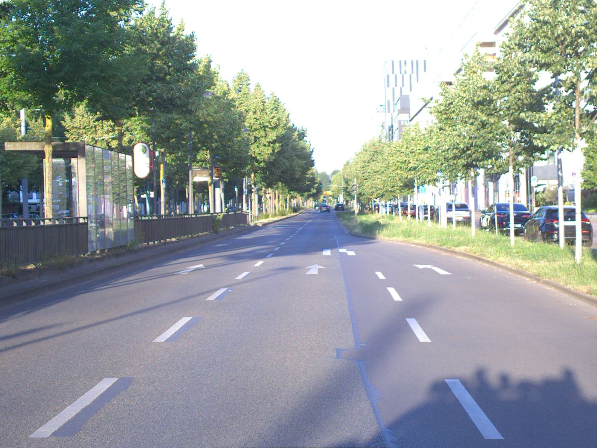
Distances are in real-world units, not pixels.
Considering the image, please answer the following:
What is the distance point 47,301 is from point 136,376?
361 inches

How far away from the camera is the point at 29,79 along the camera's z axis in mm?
27919

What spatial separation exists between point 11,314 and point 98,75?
11.3 m

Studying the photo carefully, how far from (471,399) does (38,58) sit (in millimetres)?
19202

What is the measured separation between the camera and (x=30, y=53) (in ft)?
90.9

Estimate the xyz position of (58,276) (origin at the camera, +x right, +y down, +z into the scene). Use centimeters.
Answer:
(-454, 99, 2415)

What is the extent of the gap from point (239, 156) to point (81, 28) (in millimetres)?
43024

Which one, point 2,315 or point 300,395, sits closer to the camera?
point 300,395

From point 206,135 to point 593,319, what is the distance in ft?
136

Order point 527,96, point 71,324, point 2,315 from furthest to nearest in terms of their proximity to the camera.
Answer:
point 527,96
point 2,315
point 71,324

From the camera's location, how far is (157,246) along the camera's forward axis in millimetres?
38404

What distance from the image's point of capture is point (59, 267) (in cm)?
2513

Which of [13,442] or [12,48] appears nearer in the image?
[13,442]

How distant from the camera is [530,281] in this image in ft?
81.5

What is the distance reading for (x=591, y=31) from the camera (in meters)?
26.9

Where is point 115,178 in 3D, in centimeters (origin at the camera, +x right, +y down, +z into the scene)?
(-465, -115, 3247)

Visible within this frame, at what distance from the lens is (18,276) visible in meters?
21.9

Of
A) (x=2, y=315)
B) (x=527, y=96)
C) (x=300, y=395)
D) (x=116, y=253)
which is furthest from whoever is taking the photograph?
(x=527, y=96)

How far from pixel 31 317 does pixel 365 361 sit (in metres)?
6.31

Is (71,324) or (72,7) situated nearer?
(71,324)

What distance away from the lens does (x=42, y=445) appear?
8140 mm

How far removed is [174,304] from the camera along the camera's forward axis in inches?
745

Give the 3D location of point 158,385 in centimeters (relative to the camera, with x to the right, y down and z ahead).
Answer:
(-119, 136, 1085)
